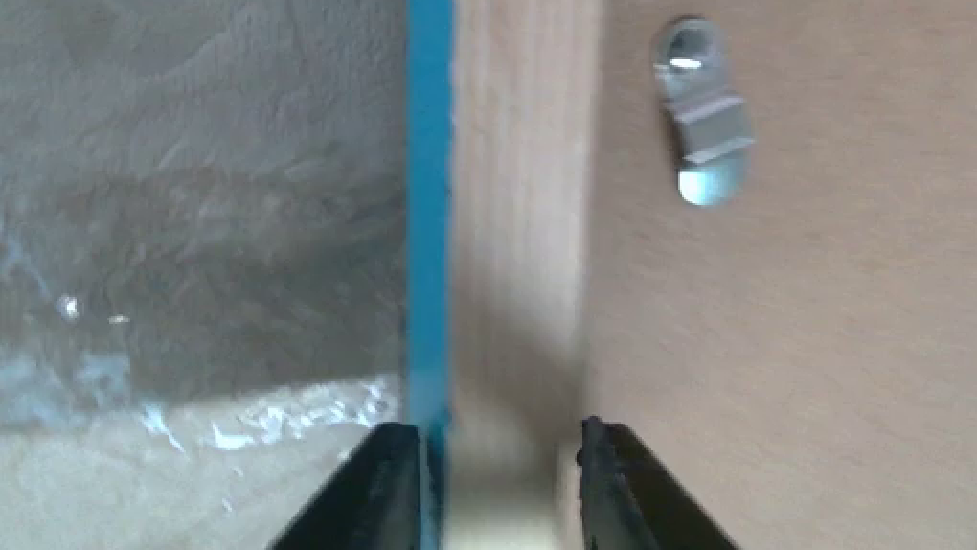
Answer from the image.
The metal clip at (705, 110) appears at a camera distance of 9.4 centimetres.
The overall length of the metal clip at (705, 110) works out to 2.5 centimetres.
